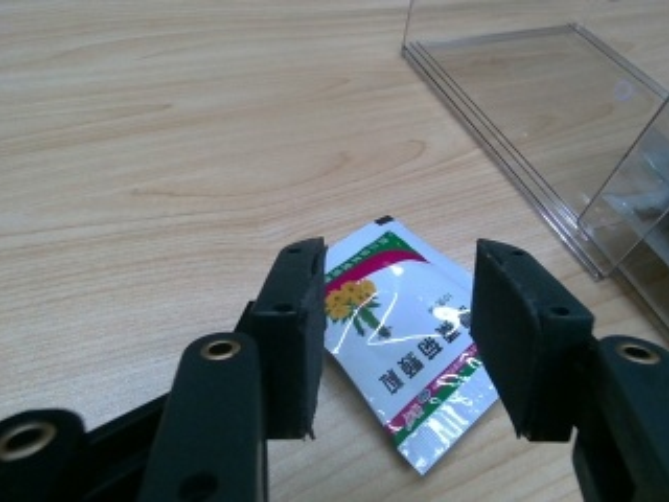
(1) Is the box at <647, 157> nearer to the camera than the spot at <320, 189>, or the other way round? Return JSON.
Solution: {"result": "box at <647, 157>"}
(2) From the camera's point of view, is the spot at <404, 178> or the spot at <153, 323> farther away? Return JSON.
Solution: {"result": "spot at <404, 178>"}
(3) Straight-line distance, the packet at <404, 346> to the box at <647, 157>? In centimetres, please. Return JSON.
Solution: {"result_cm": 11}
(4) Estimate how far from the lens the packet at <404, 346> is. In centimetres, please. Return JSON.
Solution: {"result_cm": 15}
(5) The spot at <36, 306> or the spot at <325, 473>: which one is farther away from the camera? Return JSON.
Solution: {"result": "spot at <36, 306>"}
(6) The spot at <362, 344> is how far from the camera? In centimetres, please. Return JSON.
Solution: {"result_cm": 15}
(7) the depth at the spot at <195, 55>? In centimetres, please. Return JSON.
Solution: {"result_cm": 26}
